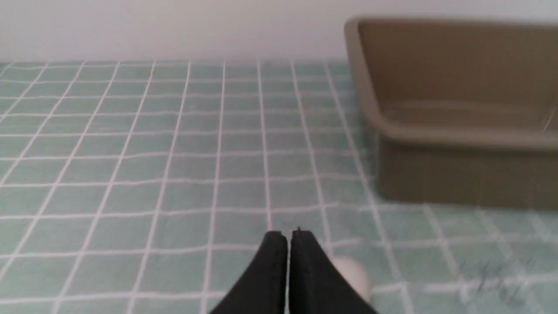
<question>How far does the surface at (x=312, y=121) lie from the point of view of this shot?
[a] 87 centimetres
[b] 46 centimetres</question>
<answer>[b] 46 centimetres</answer>
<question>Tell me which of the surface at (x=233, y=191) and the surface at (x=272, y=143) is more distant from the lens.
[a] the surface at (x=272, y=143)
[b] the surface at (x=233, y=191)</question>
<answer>[a] the surface at (x=272, y=143)</answer>
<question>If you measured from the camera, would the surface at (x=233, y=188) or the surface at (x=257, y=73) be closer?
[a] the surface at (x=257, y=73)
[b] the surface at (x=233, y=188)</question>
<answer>[b] the surface at (x=233, y=188)</answer>
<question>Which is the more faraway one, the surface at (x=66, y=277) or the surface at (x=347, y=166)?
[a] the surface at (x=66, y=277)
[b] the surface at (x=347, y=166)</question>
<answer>[b] the surface at (x=347, y=166)</answer>
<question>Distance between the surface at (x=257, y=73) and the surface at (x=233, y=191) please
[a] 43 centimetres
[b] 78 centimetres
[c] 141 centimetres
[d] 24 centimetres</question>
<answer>[d] 24 centimetres</answer>
